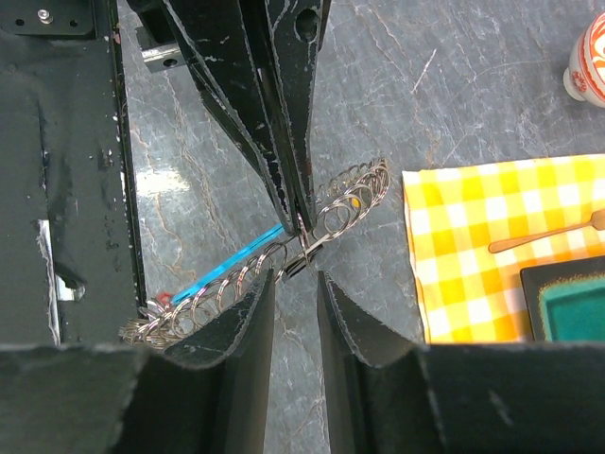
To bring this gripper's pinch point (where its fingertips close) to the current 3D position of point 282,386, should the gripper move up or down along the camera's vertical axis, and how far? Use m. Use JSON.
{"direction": "down", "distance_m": 0.121}

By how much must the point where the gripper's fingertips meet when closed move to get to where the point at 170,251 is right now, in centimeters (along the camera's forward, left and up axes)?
(17.4, 11.2, 0.0)

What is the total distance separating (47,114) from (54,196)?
0.070 meters

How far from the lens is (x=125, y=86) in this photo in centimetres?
33.0

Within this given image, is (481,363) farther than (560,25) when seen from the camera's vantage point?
No

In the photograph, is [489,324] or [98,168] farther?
[489,324]

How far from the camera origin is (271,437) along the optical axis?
1.059 feet

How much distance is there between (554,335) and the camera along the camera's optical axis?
0.392 meters

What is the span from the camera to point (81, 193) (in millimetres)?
309

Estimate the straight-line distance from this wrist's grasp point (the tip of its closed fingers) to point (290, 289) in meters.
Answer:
0.198

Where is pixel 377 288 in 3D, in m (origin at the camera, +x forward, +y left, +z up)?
(0.364, -0.076, -0.059)

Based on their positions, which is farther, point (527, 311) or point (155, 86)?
point (527, 311)

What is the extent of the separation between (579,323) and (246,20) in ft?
1.532

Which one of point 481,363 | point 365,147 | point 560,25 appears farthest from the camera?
point 560,25

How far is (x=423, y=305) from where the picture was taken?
0.369 meters

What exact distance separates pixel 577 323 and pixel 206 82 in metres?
0.456

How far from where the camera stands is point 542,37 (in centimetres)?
46.0

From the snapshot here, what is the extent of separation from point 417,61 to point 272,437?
0.410 m

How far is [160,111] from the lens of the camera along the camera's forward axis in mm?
335

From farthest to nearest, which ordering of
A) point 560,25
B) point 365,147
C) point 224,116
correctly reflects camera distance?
point 560,25 > point 365,147 > point 224,116

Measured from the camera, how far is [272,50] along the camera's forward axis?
112 millimetres

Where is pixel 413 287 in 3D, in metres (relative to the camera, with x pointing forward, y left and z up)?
(0.373, -0.114, -0.060)

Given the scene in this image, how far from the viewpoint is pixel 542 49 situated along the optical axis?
457 millimetres

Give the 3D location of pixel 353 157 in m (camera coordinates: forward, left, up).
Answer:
(0.375, -0.053, 0.071)

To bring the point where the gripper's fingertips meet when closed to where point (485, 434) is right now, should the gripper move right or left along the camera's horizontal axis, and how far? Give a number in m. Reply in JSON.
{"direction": "right", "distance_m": 0.017}

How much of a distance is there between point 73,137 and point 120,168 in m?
0.046
